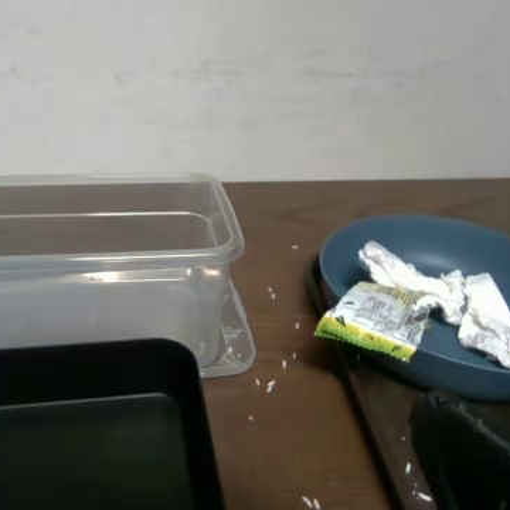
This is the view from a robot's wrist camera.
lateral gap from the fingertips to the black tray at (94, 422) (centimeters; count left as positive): +6.1
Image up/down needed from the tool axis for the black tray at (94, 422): down
